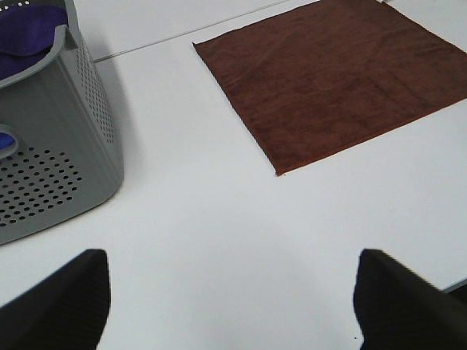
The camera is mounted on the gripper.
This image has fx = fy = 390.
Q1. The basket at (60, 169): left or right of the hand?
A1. Left.

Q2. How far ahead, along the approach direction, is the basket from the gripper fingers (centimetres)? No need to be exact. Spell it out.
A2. Twenty-eight centimetres.

